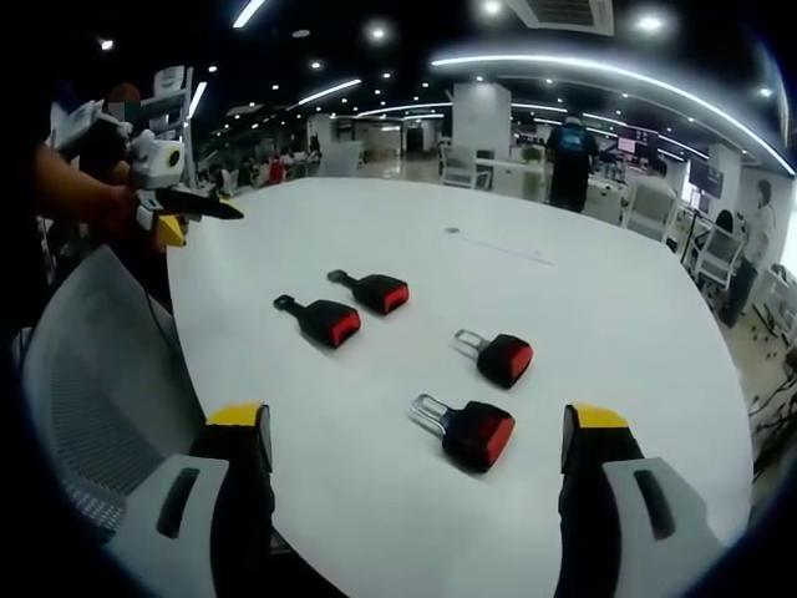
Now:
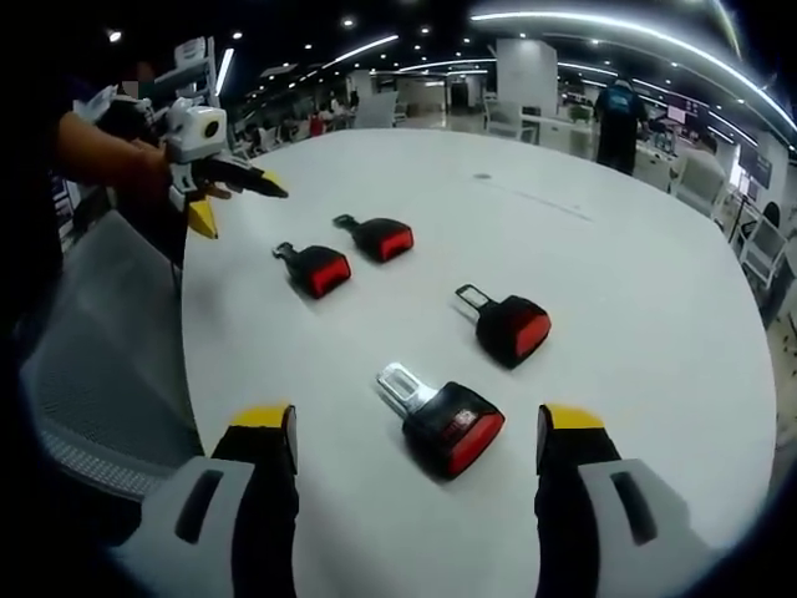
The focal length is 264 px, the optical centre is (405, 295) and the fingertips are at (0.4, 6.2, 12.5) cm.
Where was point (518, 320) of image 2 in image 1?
[509, 352]
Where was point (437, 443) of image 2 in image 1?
[475, 443]
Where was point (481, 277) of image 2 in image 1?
[470, 322]
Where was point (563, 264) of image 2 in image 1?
[533, 305]
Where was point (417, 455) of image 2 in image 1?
[455, 459]
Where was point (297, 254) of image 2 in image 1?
[304, 308]
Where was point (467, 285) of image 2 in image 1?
[462, 330]
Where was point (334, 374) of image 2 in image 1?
[368, 408]
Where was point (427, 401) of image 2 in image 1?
[457, 417]
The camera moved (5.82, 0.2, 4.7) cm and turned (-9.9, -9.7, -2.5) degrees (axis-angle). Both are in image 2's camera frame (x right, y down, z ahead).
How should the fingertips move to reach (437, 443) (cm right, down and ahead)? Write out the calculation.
Match in image 1: (475, 443)
Lens distortion: too large to triangulate
Depth by eye ~ 12.6 cm
Right of the camera ~ 1.7 cm
Down from the camera ~ 8.0 cm
Offset = (right, down, depth) - fingertips = (1.7, 8.0, 12.6) - (0.4, 6.2, 12.5) = (1.3, 1.8, 0.1) cm
Between the fingers? no
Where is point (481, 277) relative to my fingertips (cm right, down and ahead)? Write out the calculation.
Match in image 1: (470, 322)
Lens distortion: small
Without the rotation = (470, 322) rotated by (9.9, 9.7, 2.5) degrees = (519, 280)
Parallax in x = 519 - 481 = 38 px
Pixels from centre = 519 - 405 = 114 px
Depth = (focal length * move right - pixels from centre * move ahead) / parallax = (264 * 5.82 - 114 * 4.7) / 38 = (1536.48 - 535.8) / 38 = 1000.68 / 38 = 26.3 cm
Right of the camera ~ 7.8 cm
Down from the camera ~ -1.9 cm
Offset = (right, down, depth) - fingertips = (7.8, -1.9, 26.3) - (0.4, 6.2, 12.5) = (7.4, -8.1, 13.8) cm
Between the fingers? no
